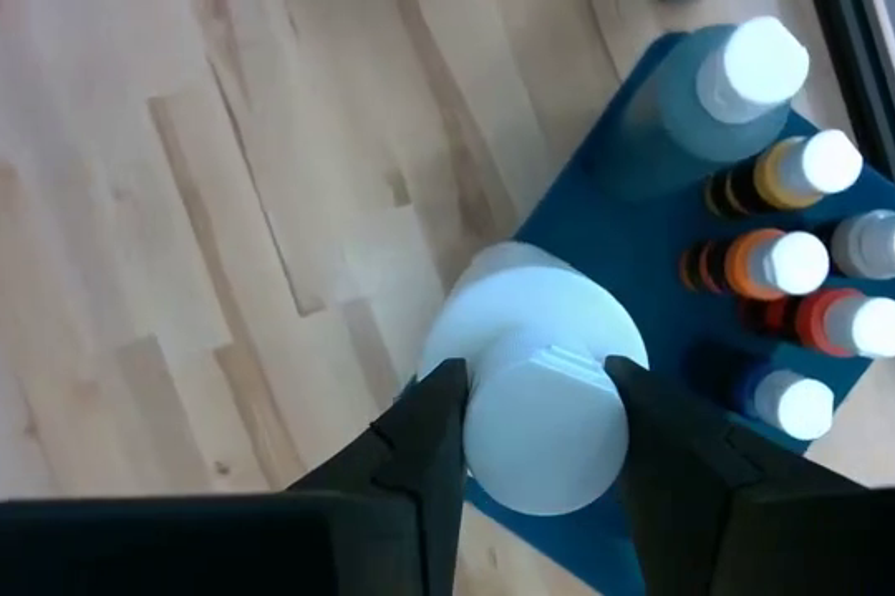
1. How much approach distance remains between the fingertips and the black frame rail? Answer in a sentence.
In the gripper's forward direction, the gap from the tips to the black frame rail measures 24.0 centimetres.
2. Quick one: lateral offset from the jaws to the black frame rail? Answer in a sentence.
With respect to the gripper tips, the lateral displacement of the black frame rail is 21.0 centimetres right.
